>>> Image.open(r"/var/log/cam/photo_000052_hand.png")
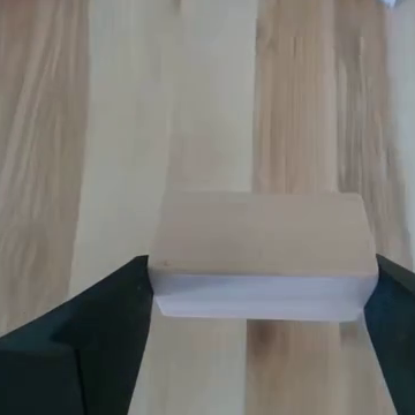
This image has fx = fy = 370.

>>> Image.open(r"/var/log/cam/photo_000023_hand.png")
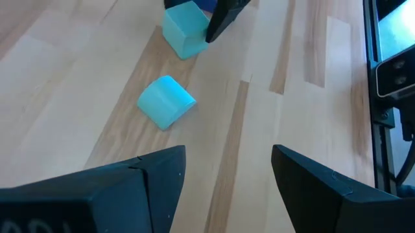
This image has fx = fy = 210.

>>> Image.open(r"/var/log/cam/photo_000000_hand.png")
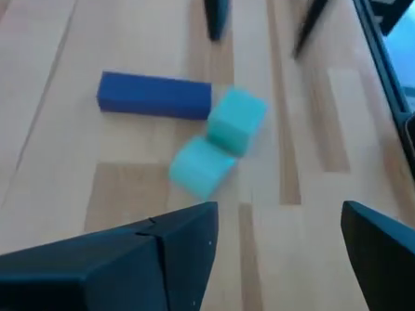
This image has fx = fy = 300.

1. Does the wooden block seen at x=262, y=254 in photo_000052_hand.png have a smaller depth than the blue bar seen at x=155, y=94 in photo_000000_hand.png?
Yes
